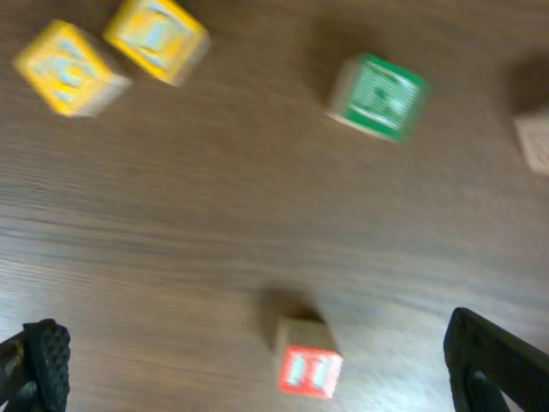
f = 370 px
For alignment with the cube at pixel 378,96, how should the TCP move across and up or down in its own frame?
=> It's 6.3cm to the right and 4.2cm up.
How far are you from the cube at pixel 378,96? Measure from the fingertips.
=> I estimate 13.2cm.
